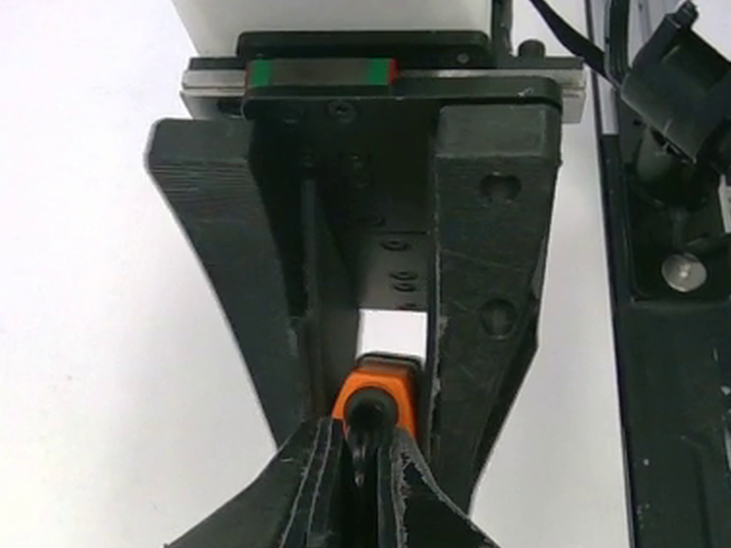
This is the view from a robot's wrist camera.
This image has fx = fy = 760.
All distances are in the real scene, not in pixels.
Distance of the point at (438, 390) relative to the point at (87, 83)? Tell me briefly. approx 58.4 centimeters
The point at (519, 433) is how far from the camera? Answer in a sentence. The depth is 49.0 centimeters.
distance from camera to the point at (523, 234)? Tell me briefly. Roughly 14.7 centimeters from the viewpoint.
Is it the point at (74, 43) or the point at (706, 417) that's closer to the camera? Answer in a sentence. It looks like the point at (706, 417) is nearer.
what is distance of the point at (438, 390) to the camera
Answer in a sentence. It's roughly 17.0 centimeters from the lens.
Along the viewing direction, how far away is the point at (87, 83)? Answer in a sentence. The depth is 66.3 centimeters.
